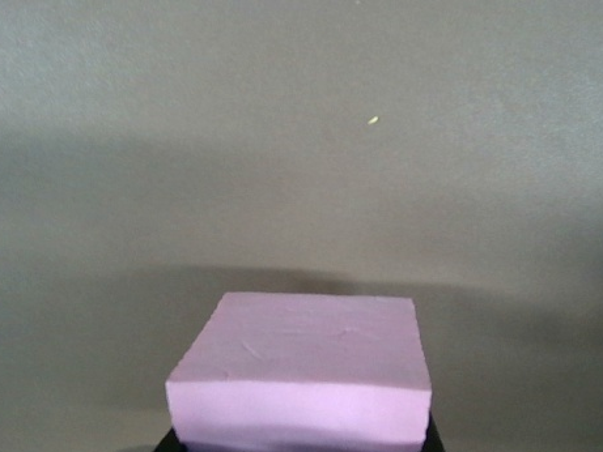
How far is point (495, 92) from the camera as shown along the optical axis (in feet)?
0.682

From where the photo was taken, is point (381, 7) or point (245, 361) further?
point (381, 7)

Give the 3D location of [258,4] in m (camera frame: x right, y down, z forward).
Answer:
(-0.017, -0.089, 0.209)

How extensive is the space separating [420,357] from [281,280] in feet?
0.338

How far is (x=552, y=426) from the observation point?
0.753 feet

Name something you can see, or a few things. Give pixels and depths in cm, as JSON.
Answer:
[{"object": "pink block", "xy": [300, 417], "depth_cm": 12.1}]

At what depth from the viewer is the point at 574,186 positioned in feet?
0.694

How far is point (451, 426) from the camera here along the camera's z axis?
0.233m

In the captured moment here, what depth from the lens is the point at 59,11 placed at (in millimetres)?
214

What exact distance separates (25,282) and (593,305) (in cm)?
25.6

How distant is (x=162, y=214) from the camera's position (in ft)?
0.739

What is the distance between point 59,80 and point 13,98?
21mm

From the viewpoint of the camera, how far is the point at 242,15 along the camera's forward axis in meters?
0.210

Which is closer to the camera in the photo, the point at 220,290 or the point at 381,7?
the point at 381,7

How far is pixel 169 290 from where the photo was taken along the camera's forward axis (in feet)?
0.756

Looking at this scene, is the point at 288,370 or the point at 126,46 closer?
the point at 288,370

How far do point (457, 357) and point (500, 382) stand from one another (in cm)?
2.4

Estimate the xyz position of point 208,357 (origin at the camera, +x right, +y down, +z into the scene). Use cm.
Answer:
(-2.4, 3.4, 13.3)
